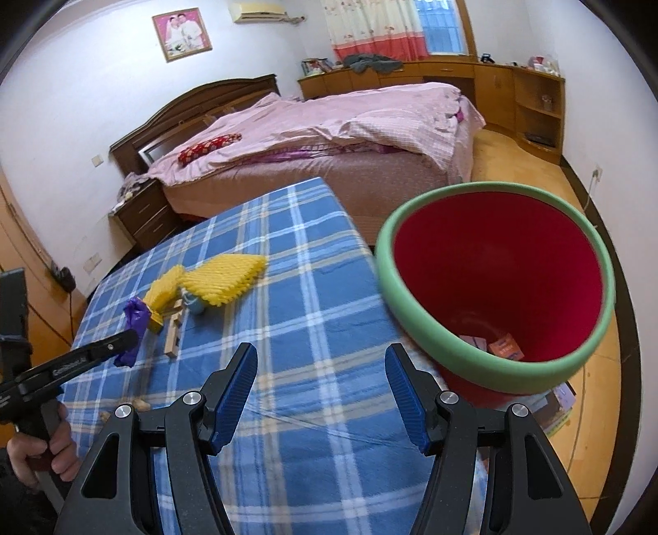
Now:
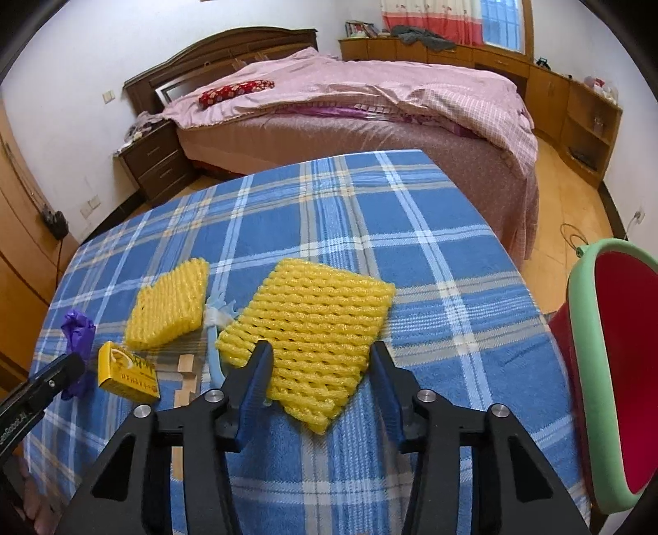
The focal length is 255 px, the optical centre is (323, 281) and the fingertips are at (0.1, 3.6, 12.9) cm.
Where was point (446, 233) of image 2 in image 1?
[312, 222]
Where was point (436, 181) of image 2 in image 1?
[318, 195]
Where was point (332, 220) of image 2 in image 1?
[252, 231]
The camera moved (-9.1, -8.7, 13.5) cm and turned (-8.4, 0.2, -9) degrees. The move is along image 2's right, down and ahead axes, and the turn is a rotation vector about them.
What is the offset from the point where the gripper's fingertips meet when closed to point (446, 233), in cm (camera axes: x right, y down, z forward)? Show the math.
Match in image 1: (312, 222)
Lens distortion: too large to triangulate
Depth by eye ~ 17.0 cm
Right of the camera ~ 9.1 cm
Down from the camera ~ -3.6 cm
From the fingertips = (right, down, depth) - fingertips = (9.1, -3.6, 17.0) - (0.1, 3.6, 12.9) = (9.0, -7.2, 4.1) cm
Is that point where the fingertips would close? no
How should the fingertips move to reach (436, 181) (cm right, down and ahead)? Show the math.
Match in image 1: (318, 195)
Lens distortion: too large to triangulate
Depth by eye ~ 21.3 cm
Right of the camera ~ 10.8 cm
Down from the camera ~ -9.6 cm
From the fingertips = (right, down, depth) - fingertips = (10.8, -9.6, 21.3) - (0.1, 3.6, 12.9) = (10.7, -13.2, 8.4) cm
Is that point where the fingertips would close? no
